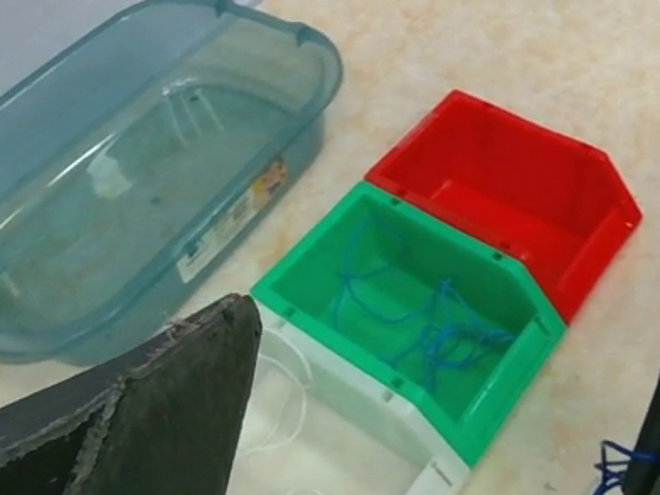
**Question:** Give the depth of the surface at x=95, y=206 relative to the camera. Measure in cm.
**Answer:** 69.0 cm

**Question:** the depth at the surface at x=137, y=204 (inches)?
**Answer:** 26.9 in

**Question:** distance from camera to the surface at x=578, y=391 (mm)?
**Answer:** 495 mm

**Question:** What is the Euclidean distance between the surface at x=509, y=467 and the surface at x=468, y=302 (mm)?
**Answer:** 124 mm

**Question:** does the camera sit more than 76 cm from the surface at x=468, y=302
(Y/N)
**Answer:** N

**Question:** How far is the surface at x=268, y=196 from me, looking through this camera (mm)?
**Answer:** 621 mm

